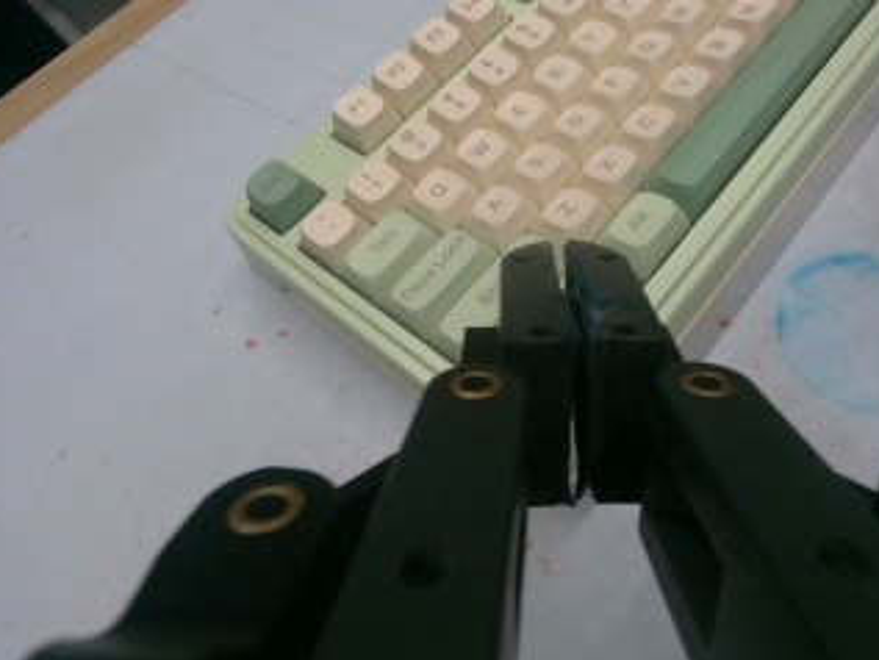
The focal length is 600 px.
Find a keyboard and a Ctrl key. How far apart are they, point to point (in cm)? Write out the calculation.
Keyboard: pixel (636, 126), depth ≈ 17.6 cm
Ctrl key: pixel (284, 195), depth ≈ 18.3 cm
Difference in the image plane ≈ 10.8 cm
Depth difference = 18.3 − 17.6 = 0.7 cm
Straight-line distance = √(difference in the image plane² + depth difference²) = √(10.8² + 0.7²) = 10.8 cm
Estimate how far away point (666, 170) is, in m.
0.166
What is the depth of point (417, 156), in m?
0.184
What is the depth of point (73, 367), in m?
0.219
